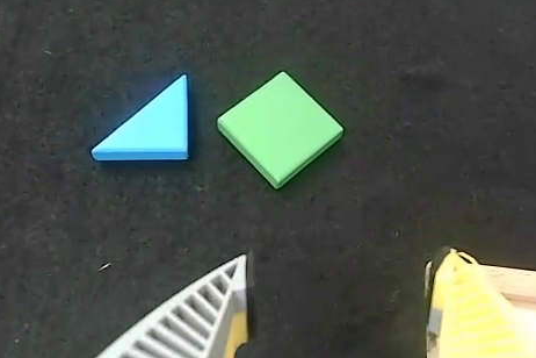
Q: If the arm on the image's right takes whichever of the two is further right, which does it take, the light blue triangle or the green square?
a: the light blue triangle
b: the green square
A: b: the green square
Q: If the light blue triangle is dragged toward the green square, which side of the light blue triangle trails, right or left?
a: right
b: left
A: b: left
